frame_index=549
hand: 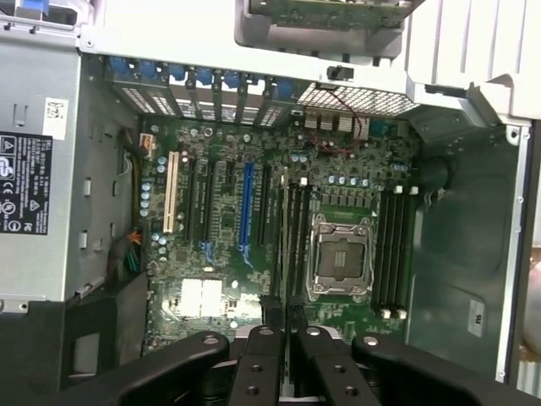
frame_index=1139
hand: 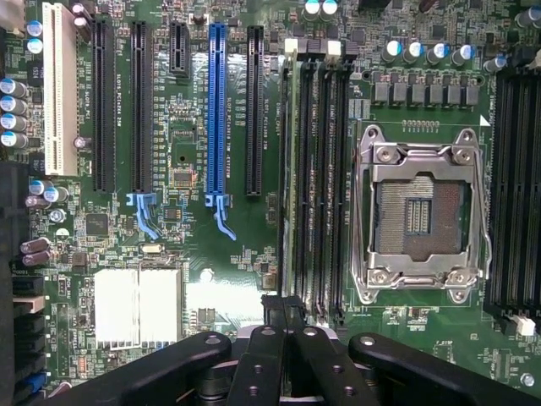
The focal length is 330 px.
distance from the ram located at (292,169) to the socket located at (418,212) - 7.7 cm
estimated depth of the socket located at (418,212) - 19.1 cm
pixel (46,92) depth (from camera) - 16.6 cm
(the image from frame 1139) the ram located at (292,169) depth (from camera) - 18.7 cm
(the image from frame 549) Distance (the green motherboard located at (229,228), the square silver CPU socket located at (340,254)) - 13.3 cm
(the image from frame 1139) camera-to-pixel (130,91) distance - 18.0 cm
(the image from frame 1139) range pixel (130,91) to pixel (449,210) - 19.2 cm
